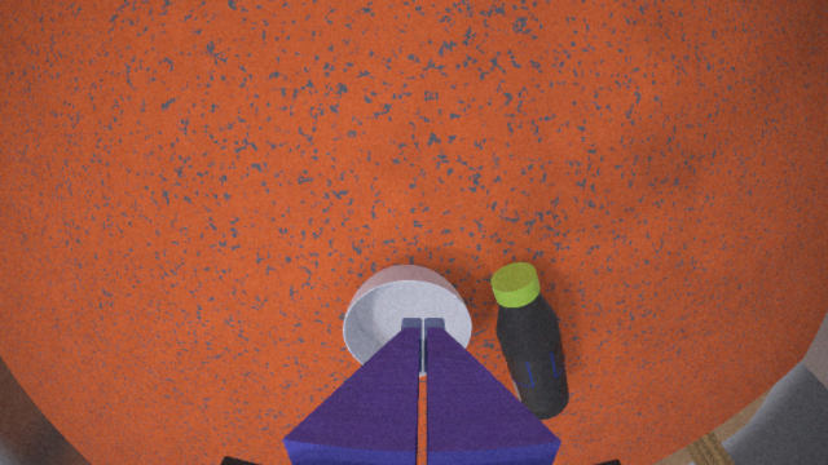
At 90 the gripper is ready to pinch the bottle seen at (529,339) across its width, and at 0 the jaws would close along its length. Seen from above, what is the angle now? 68°
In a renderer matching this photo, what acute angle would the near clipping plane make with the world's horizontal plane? 23°
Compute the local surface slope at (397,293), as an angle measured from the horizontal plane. 0°
